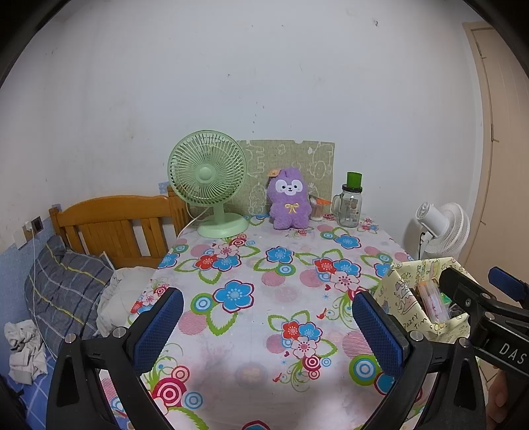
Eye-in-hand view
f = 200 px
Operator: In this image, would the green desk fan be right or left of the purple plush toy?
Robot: Left.
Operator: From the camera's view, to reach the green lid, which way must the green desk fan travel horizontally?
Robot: Right.
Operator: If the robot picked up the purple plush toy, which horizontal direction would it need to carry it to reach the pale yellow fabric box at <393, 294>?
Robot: Right.
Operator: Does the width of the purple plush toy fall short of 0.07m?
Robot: No.
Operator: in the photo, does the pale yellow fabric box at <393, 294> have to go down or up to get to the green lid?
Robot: Up.
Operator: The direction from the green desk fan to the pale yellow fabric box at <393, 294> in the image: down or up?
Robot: Down.
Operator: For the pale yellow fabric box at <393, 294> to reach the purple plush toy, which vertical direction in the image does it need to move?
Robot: Up.
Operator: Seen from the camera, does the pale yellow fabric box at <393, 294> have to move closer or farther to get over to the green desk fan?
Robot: Farther.
